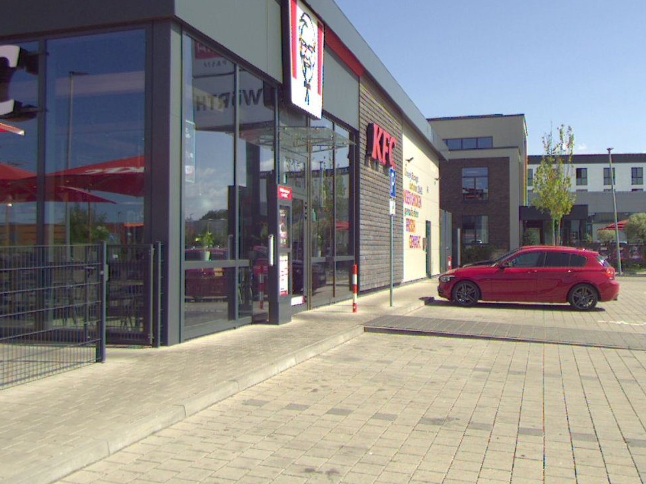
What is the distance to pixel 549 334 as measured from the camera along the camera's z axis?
10234 millimetres

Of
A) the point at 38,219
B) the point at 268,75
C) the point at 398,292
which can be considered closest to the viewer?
the point at 38,219

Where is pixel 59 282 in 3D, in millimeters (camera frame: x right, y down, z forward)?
(-5963, 885, 15055)

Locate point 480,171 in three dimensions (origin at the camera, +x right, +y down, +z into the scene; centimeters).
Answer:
(973, -419, 4025)

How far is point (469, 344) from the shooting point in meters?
9.14

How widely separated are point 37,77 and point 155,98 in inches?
77.0

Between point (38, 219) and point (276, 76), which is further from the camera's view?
point (276, 76)

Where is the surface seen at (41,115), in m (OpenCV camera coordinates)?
(-3.89, -1.68, 9.15)

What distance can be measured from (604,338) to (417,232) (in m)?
16.0

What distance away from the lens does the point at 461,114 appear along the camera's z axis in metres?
44.0

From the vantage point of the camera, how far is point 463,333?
33.6ft

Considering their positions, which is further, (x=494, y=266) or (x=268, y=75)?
(x=494, y=266)

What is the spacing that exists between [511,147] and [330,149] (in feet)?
89.3

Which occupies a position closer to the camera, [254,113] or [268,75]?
[268,75]

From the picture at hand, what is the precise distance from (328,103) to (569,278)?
22.3 feet

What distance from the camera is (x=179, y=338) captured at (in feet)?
28.7

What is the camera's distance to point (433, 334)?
10218 mm

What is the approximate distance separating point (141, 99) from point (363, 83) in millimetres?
10046

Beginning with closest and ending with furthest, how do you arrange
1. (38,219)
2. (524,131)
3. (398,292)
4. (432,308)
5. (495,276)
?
(38,219) < (432,308) < (495,276) < (398,292) < (524,131)

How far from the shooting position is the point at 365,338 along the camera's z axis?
383 inches

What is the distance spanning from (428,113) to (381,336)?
124 ft

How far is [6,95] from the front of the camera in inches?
354

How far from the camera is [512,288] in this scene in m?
15.6
